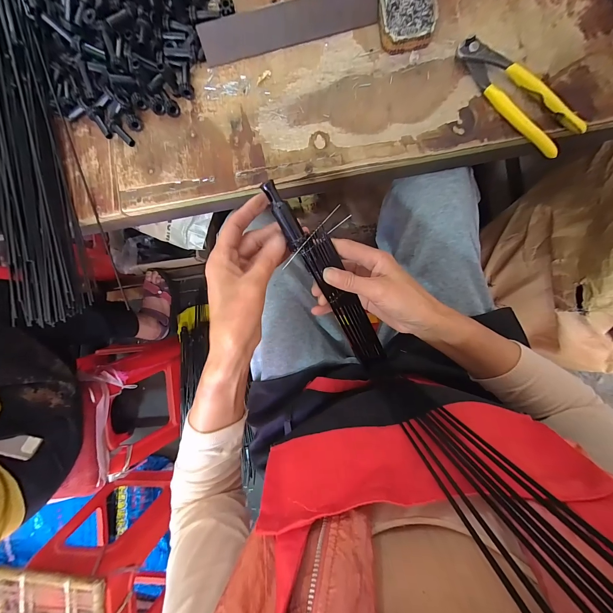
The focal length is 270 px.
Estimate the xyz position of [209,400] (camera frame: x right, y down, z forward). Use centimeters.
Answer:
(-9.8, 9.5, 27.1)

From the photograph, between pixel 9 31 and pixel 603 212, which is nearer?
pixel 9 31

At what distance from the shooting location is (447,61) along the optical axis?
318 millimetres

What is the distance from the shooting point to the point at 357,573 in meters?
0.155

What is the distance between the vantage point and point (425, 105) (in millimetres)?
324

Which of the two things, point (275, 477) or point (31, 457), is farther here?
point (31, 457)

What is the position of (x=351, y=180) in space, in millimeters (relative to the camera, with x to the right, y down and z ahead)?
(165, -463, 984)

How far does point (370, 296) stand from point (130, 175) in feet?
1.166

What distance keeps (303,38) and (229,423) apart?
477 millimetres

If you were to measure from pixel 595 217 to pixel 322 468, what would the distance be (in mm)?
580

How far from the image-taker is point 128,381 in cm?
81.7

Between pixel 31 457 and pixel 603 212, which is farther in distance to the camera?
pixel 31 457

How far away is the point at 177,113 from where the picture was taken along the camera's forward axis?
1.146 feet

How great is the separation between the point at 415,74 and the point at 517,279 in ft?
1.604

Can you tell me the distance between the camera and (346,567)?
0.156 meters

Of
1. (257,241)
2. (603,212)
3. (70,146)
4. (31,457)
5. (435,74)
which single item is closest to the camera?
(257,241)

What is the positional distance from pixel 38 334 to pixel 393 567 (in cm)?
74.9

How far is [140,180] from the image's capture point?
0.360 metres

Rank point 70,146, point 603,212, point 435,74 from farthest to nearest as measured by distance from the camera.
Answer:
point 603,212 → point 70,146 → point 435,74

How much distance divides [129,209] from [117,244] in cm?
68.6

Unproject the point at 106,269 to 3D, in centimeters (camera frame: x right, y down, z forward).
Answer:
(-63.4, -11.8, 84.9)

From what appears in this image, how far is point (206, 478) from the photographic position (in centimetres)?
30.9

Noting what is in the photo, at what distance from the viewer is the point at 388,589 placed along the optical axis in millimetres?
162
